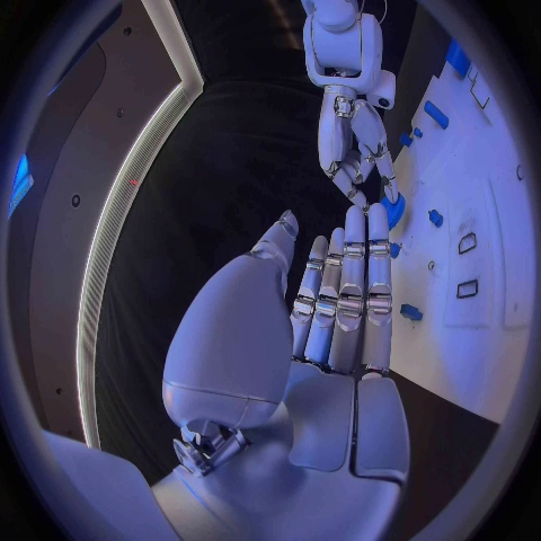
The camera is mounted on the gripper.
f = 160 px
<question>I need to know which of the spot at pixel (255, 140) and the spot at pixel (327, 183) is farther from the camera. Format: JSON</question>
<answer>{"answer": "spot at pixel (255, 140)"}</answer>
<question>How far off is the spot at pixel (142, 262) from whoever took this picture, in centimetres? Format: JSON</question>
<answer>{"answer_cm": 70.4}</answer>
<question>Who's farther from the camera here, the spot at pixel (399, 367) or the spot at pixel (189, 219)? Format: JSON</question>
<answer>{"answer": "spot at pixel (189, 219)"}</answer>
<question>How far off is the spot at pixel (302, 133) from whoever took this picture, in centimetres? Format: JSON</question>
<answer>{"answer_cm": 69.3}</answer>
<question>Range to the spot at pixel (152, 309), in centimetres? Format: JSON</question>
<answer>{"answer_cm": 63.5}</answer>
